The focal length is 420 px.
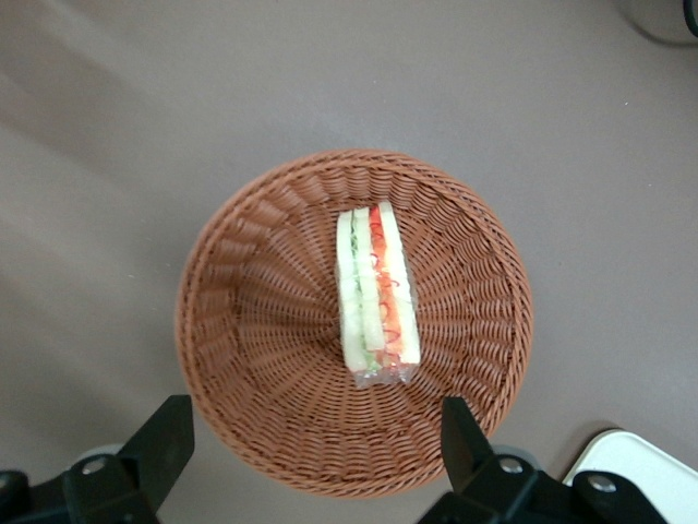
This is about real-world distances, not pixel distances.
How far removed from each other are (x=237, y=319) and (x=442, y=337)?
19.0 cm

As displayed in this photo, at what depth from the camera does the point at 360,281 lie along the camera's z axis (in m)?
0.31

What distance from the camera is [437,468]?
361mm

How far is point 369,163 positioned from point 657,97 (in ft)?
0.94

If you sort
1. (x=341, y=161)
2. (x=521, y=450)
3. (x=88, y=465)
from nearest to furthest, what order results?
1. (x=88, y=465)
2. (x=341, y=161)
3. (x=521, y=450)

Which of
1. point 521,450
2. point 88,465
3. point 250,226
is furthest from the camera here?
point 521,450

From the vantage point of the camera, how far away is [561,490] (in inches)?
3.99

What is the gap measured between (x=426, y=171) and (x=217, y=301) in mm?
209

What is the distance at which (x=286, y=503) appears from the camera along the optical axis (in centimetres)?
41.8

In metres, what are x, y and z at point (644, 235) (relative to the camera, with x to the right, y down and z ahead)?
(0.281, -0.031, 0.404)

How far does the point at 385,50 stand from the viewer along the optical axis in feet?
1.25

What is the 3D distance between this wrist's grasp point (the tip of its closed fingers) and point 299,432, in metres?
0.25

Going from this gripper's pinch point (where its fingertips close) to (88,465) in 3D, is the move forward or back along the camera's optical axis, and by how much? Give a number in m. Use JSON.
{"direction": "back", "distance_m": 0.060}

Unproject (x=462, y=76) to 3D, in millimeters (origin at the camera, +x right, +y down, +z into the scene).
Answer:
(101, -174, 384)

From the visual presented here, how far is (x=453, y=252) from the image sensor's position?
1.273 ft

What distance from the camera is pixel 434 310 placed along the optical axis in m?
0.38

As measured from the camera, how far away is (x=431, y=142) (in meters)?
0.39

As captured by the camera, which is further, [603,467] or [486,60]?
[603,467]

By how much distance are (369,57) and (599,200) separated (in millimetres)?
253

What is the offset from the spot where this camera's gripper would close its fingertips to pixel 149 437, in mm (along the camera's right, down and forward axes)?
(-45, -5, -45)

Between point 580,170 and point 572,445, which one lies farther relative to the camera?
point 572,445

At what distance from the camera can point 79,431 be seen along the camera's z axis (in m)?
0.40

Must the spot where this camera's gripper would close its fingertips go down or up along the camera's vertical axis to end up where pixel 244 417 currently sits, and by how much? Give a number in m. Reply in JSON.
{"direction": "down", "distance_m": 0.079}

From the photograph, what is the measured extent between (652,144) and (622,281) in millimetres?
131

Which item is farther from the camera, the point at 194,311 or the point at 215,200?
the point at 215,200

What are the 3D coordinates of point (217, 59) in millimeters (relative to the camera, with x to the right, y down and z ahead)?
(-120, -186, 375)

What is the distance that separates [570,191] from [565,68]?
11.2 centimetres
